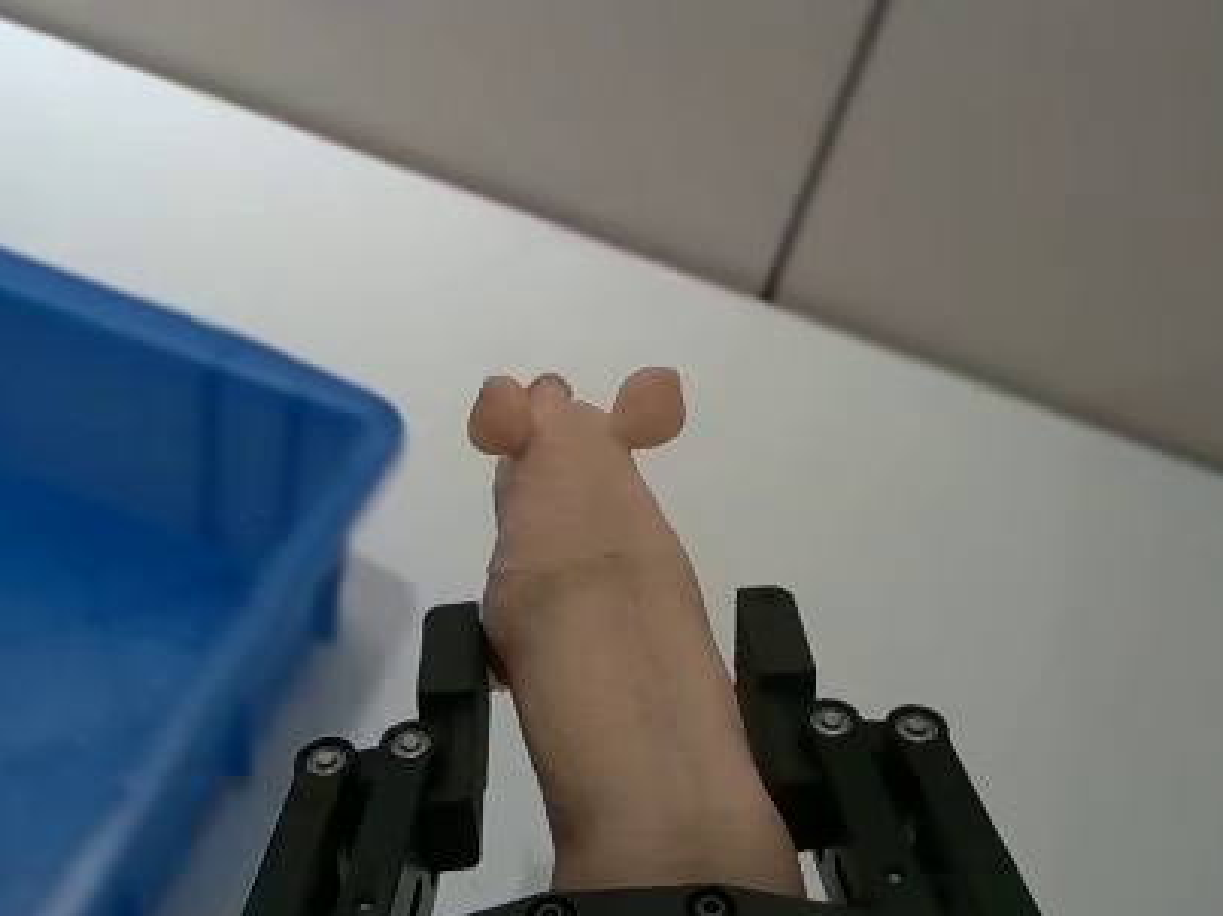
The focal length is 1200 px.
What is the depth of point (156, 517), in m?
0.342
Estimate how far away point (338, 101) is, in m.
0.542
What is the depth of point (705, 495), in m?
0.416
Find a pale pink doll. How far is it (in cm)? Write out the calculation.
Pixel: (596, 599)
Opposite edges: (499, 670), (708, 619)
Size in the image = √((708 - 499)² + (670 - 619)²) = 215 px
Real size ≈ 2.9 cm
Depth = focal length · real size / size in the image = 1200 · 2.9 / 215 = 16.2 cm
